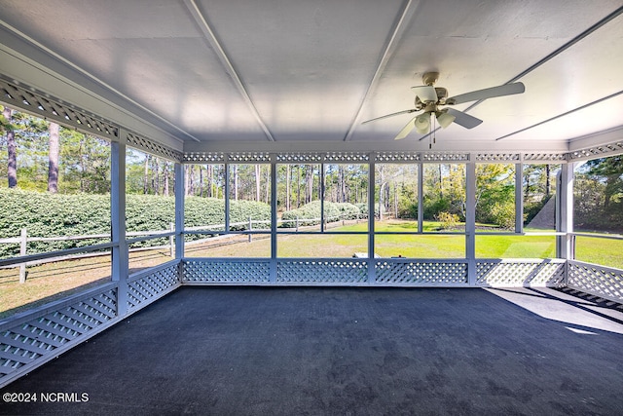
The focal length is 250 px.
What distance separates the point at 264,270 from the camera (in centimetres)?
509

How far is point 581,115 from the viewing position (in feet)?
11.4

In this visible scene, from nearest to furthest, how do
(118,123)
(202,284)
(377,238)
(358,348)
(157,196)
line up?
1. (358,348)
2. (118,123)
3. (202,284)
4. (157,196)
5. (377,238)

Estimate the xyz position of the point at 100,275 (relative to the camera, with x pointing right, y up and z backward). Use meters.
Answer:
(-4.59, -1.46, -5.34)

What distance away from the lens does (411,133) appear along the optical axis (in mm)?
4379

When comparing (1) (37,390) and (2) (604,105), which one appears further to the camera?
(2) (604,105)

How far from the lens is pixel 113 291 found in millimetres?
3414

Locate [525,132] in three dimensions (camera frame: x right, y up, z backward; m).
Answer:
(3.75, 1.33, -4.30)

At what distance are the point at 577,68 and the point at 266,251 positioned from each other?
8.42m

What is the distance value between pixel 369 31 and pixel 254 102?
5.75 feet

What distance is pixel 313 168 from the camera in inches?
516

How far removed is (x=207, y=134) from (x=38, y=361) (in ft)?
12.1

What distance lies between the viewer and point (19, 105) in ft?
7.34

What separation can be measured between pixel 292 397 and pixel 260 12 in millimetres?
2922

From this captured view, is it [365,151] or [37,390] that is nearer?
[37,390]

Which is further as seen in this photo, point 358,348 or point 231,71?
point 358,348

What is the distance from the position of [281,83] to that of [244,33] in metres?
0.79

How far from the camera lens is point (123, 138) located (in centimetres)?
353

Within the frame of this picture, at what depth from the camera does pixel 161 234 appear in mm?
4445

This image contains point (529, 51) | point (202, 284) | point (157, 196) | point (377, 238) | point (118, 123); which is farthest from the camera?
point (377, 238)

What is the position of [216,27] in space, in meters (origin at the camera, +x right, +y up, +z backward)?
(-0.68, 1.30, -1.77)

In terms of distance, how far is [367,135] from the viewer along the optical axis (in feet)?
14.9

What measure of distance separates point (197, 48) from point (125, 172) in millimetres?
2474
